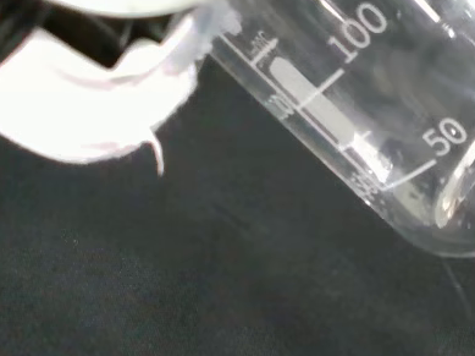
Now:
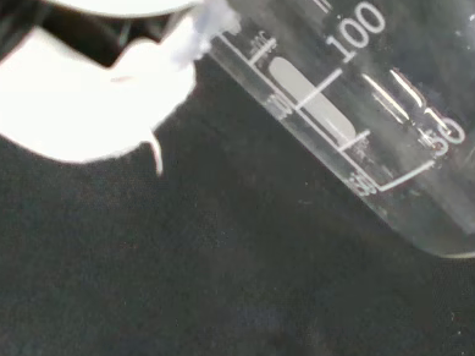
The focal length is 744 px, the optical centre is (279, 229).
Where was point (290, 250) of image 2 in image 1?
[319, 346]
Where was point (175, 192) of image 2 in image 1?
[192, 286]
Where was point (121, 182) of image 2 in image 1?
[136, 277]
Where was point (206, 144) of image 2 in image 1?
[226, 235]
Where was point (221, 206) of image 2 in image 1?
[243, 299]
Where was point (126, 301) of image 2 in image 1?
out of view
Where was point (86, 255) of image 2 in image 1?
[97, 355]
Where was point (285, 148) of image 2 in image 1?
[309, 236]
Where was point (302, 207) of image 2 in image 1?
[331, 298]
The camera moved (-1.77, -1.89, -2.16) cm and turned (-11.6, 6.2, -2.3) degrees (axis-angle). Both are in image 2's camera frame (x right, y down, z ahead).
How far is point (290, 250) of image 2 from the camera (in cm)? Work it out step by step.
Match in image 1: (319, 346)
Lens distortion: small
With the camera's turn undone = (319, 346) rotated by (11.6, -6.2, 2.3) degrees = (236, 194)
Disparity in y = 194 - 250 = -56 px
Pixels from centre = 194 - 229 = -35 px
Depth = (focal length * move down - pixels from centre * move ahead) / disparity = (744 * (-1.89) - (-35) * (-2.16)) / (-56) = (-1406.16 - 75.6) / (-56) = -1481.76 / (-56) = 26.5 cm
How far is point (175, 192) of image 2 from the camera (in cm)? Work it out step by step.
Match in image 1: (192, 286)
Lens distortion: small
With the camera's turn undone = (192, 286) rotated by (11.6, -6.2, 2.3) degrees = (109, 129)
Disparity in x = 109 - 175 = -66 px
Pixels from centre = 109 - 279 = -170 px
Depth = (focal length * move right - pixels from centre * move ahead) / disparity = (744 * (-1.77) - (-170) * (-2.16)) / (-66) = (-1316.88 - 367.2) / (-66) = -1684.08 / (-66) = 25.5 cm
